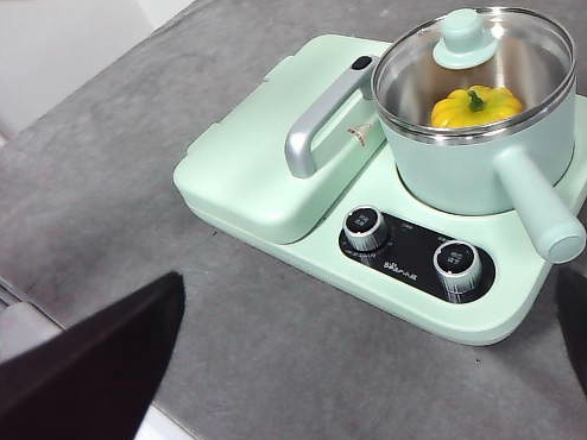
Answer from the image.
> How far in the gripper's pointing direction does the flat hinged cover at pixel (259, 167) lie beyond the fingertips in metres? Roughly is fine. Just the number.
0.35
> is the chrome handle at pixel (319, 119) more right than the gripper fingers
no
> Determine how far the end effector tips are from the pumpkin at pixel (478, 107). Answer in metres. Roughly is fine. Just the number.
0.32
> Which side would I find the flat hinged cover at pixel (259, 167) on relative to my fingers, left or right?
left
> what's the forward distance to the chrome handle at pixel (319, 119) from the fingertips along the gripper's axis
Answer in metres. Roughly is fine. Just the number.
0.34
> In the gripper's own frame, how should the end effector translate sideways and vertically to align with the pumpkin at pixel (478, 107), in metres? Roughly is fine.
0.09 to the right / 0.04 down
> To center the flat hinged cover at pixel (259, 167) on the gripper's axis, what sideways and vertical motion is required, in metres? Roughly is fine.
0.10 to the left / 0.11 down
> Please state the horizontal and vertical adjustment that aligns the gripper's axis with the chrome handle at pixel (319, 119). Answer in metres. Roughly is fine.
0.04 to the left / 0.06 down
